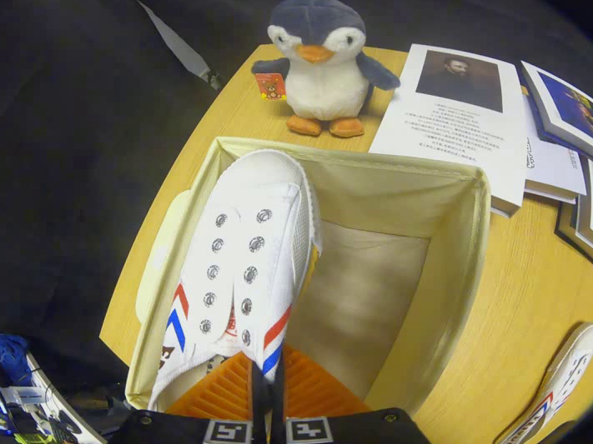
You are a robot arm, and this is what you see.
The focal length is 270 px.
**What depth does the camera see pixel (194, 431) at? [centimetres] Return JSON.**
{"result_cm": 5.3}

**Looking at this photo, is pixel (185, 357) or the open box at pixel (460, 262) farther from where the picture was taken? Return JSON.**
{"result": "open box at pixel (460, 262)"}

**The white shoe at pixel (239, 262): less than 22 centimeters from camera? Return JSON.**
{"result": true}

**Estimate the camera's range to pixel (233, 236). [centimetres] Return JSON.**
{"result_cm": 14.5}

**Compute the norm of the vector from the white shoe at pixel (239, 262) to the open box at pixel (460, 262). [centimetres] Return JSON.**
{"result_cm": 13.3}

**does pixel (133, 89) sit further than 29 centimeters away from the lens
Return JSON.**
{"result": true}

